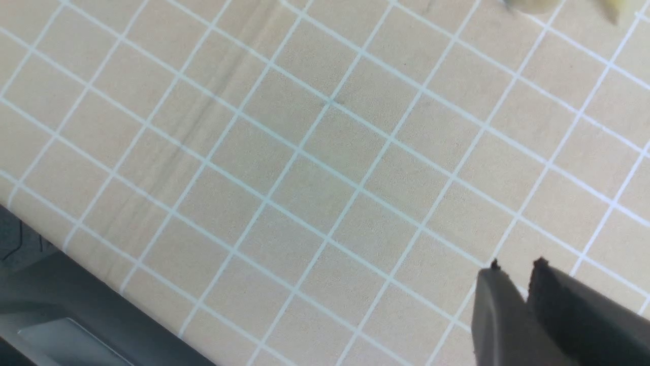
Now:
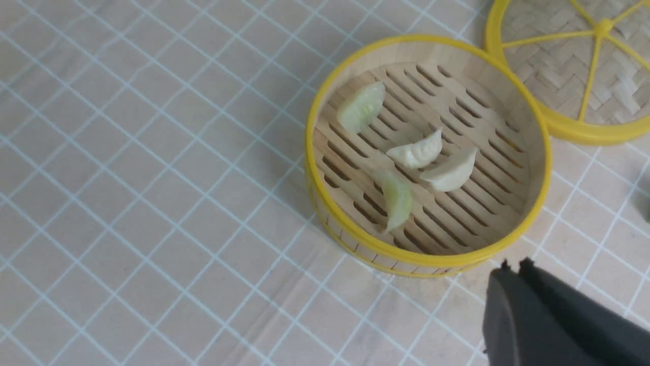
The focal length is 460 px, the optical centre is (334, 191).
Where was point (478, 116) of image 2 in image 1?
out of view
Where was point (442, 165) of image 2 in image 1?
out of view
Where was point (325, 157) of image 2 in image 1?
out of view
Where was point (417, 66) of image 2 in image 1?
out of view
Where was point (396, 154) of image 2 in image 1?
out of view
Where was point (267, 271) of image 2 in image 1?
out of view
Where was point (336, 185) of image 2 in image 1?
out of view
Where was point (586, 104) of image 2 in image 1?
out of view
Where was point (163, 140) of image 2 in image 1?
out of view
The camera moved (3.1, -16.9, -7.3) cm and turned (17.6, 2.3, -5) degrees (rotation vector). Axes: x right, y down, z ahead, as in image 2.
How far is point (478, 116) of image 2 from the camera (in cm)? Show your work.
Same point in image 1: out of view, so can't triangulate
Estimated depth: about 48.0 cm
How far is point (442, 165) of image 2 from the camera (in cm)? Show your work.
Same point in image 1: out of view, so can't triangulate
Estimated depth: about 45.0 cm
